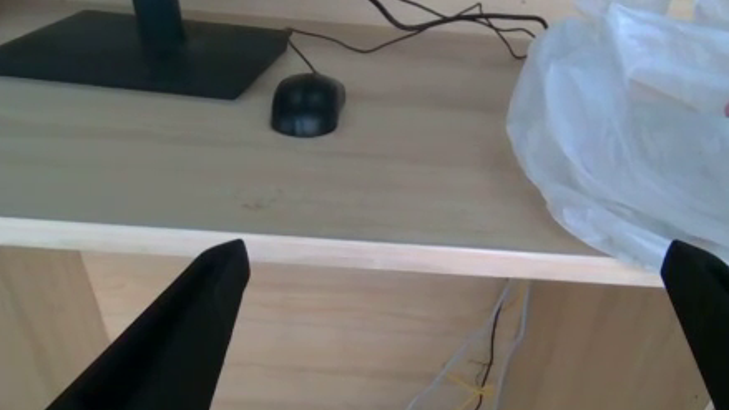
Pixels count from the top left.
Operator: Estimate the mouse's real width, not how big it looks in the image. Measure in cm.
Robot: about 5.1 cm
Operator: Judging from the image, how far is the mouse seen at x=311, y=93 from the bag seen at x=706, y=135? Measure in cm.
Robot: about 26.8 cm
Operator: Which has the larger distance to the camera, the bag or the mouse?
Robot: the mouse
